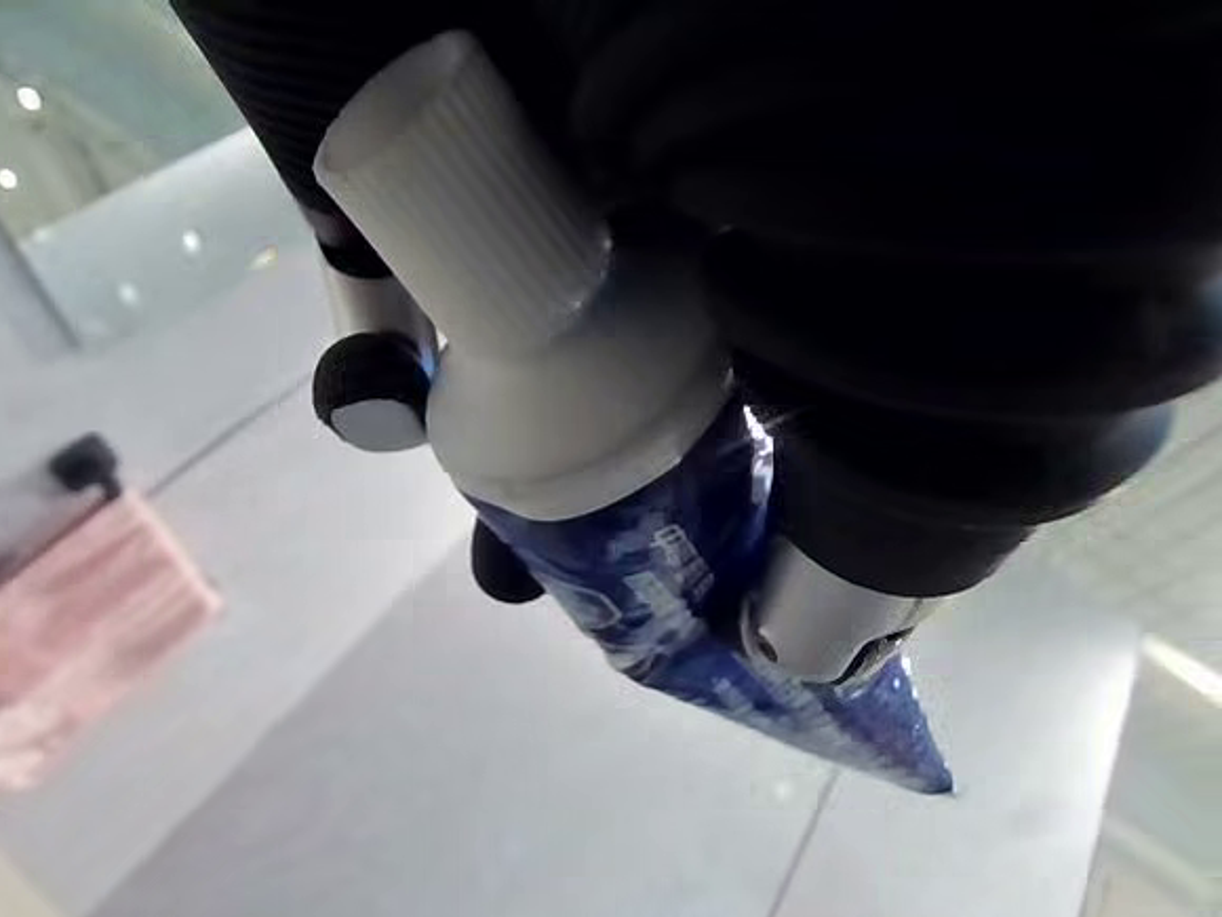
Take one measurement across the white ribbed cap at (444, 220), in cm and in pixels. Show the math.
Physical span ≈ 2.0 cm
Opposite edges: (390, 265), (540, 143)
Span in pixels = √((540 - 390)² + (265 - 143)²) = 193 px
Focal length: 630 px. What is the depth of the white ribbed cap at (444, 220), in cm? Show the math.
Depth = focal length × physical span / span in pixels = 630 × 2.0 / 193 = 6.5 cm
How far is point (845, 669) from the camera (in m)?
0.100
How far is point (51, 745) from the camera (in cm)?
82.3
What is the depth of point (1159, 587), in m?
1.703
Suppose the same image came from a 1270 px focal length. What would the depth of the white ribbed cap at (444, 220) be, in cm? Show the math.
Depth = focal length × physical span / span in pixels = 1270 × 2.0 / 193 = 13.2 cm
